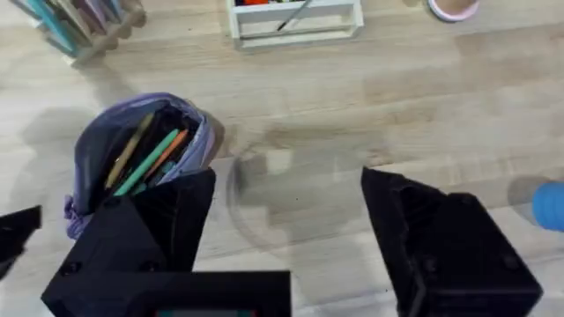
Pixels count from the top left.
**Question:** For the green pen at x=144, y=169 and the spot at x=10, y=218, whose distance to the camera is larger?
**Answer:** green pen at x=144, y=169

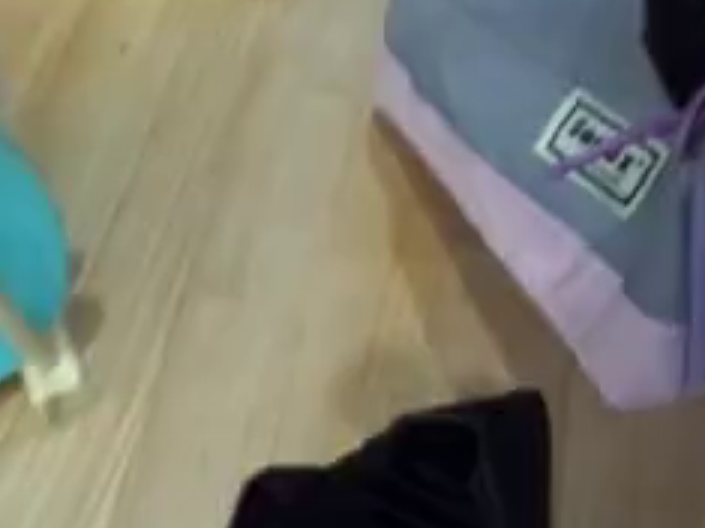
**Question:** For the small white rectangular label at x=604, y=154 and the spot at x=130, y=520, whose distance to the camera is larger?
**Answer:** spot at x=130, y=520

